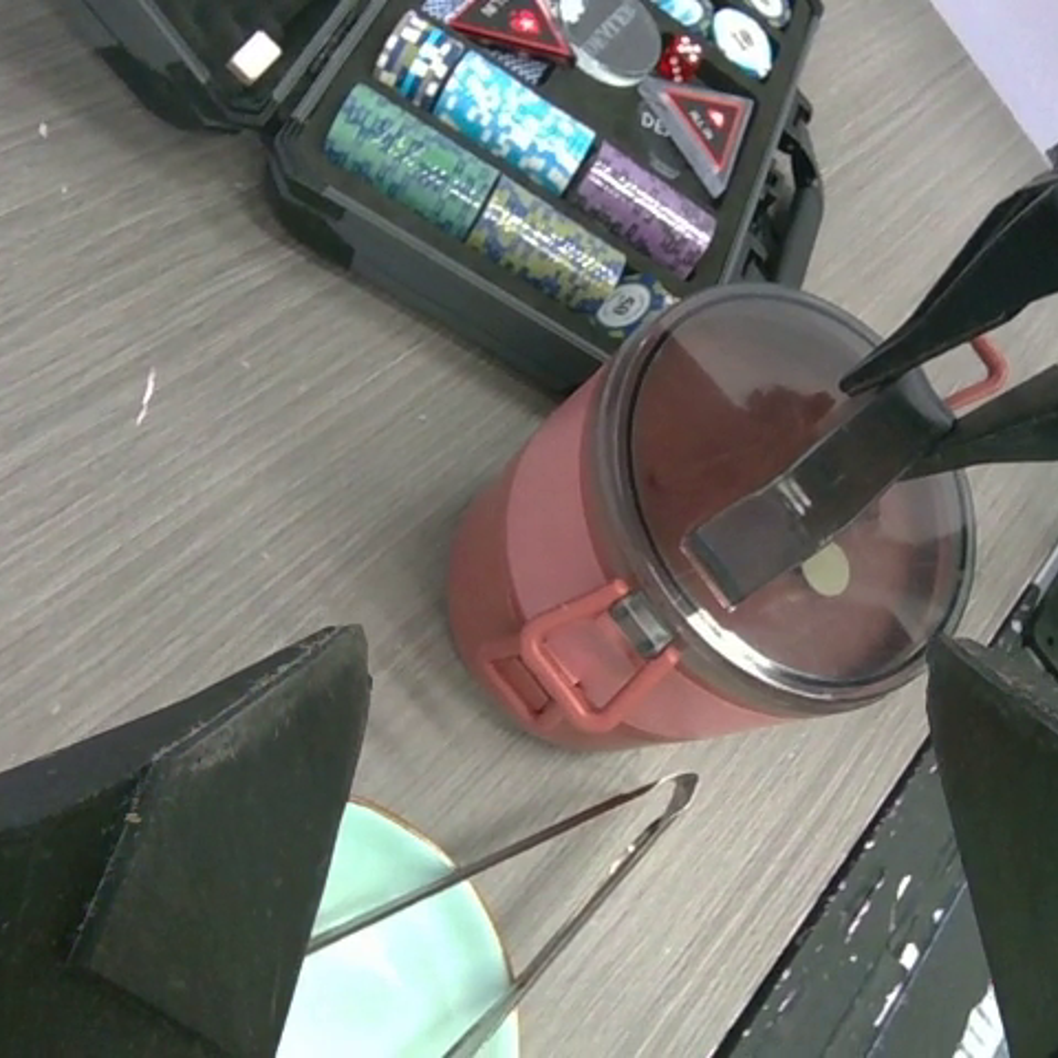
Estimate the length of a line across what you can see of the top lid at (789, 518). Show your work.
Real size ~ 13.6 cm
Opposite edges: (665, 315), (893, 687)
Size in the image = sqrt((893 - 665)**2 + (687 - 315)**2) = 436 px
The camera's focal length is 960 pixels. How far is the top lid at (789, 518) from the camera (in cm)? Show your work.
Depth = focal length * real size / size in the image = 960 * 13.6 / 436 = 29.9 cm
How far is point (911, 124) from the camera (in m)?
0.695
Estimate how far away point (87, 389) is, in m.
0.376
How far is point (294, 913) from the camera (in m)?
0.120
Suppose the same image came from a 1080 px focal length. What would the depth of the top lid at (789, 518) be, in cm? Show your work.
Depth = focal length * real size / size in the image = 1080 * 13.6 / 436 = 33.7 cm
